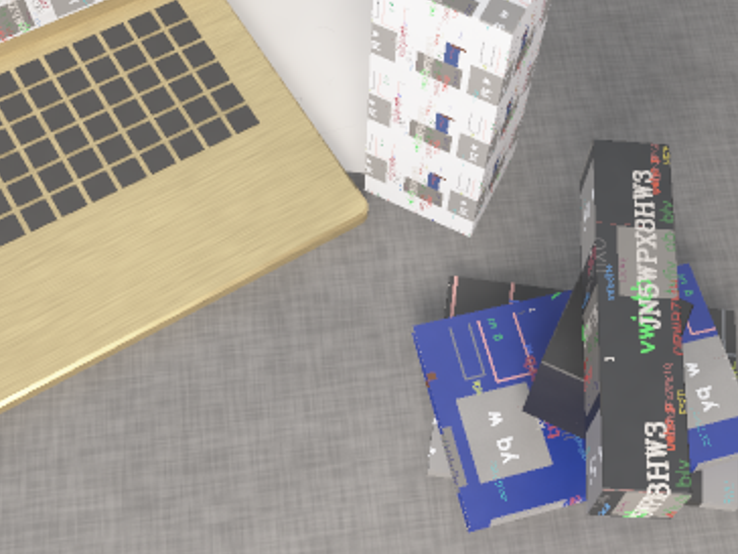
From the viewpoint of this photo, the box at (455, 55) is 59.9 centimetres away.
From the lens, the spot at pixel (63, 201) is about 73.7 centimetres away.
Measured from the camera, the spot at pixel (309, 128) sits behind the spot at pixel (584, 208) by 13.0 centimetres.
In the depth comparison of the spot at pixel (92, 57) and the spot at pixel (388, 67), the closer one is the spot at pixel (388, 67).
The segment joining the spot at pixel (309, 128) and the box at (455, 55) has a length of 18.5 centimetres.
The distance from the spot at pixel (157, 270) to the spot at pixel (584, 208) is 25.1 centimetres.
